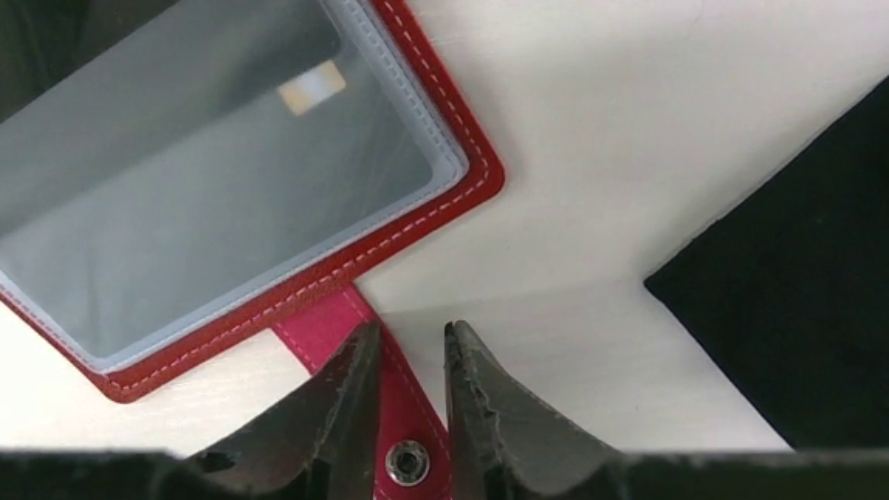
**If the card holder seen at x=181, y=135 were pushed sideways toward the image's middle, would it go right or left?
a) right
b) left**
a

**Which side of centre, right or left, is the only one the part of the card holder seen at x=181, y=135 is absent from?
a) right
b) left**
a

